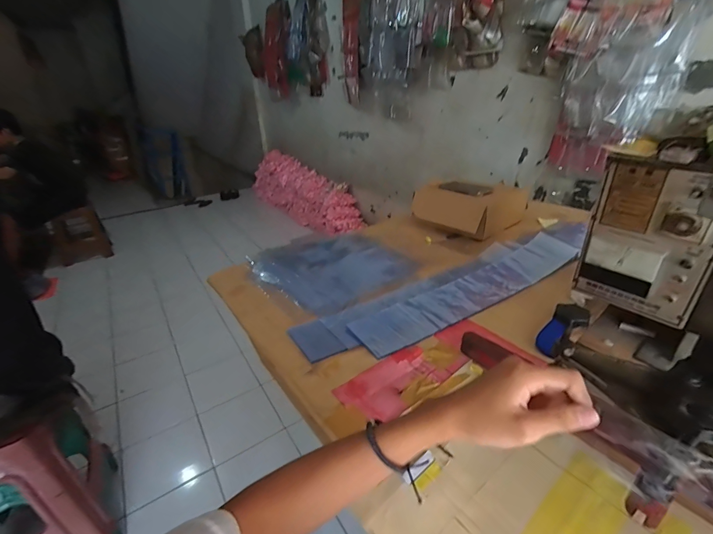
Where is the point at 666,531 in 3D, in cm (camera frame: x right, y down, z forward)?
(30.3, 25.8, 33.3)

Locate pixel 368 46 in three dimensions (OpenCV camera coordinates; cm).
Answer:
(7.4, -141.5, 218.5)

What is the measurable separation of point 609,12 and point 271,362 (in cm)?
161.6

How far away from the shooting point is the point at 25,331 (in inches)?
39.57

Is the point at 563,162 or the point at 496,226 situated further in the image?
the point at 563,162

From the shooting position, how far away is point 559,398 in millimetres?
302

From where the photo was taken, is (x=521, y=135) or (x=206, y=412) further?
(x=521, y=135)

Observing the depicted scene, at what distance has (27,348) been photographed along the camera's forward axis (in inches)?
39.99

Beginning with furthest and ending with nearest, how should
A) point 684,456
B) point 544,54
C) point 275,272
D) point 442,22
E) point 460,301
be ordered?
point 442,22 → point 544,54 → point 275,272 → point 460,301 → point 684,456

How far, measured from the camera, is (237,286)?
78.7 cm

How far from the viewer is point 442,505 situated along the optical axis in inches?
14.28

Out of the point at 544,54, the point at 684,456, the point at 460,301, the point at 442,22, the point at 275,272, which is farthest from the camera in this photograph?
the point at 442,22

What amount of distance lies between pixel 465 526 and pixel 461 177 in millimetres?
2074

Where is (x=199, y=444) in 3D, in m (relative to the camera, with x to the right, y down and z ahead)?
(-0.663, 0.746, 1.437)

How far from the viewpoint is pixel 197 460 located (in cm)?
140.8

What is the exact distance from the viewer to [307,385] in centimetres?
51.7

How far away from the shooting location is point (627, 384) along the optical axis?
0.34m

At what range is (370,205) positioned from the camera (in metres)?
2.95

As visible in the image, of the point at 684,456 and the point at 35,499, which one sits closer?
the point at 684,456

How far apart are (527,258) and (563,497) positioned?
1.860 ft

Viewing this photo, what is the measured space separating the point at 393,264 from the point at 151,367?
1.56 m

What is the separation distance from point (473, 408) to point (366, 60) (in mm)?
2429

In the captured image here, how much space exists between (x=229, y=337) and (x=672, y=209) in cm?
194.0
